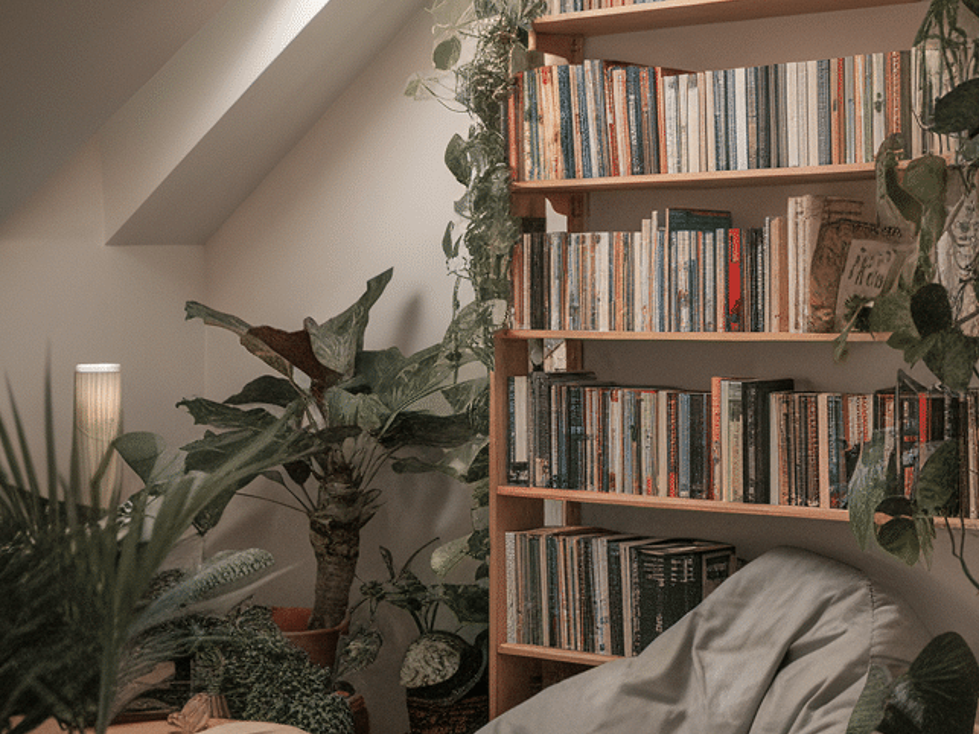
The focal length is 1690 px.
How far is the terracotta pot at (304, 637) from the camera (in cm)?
427.3
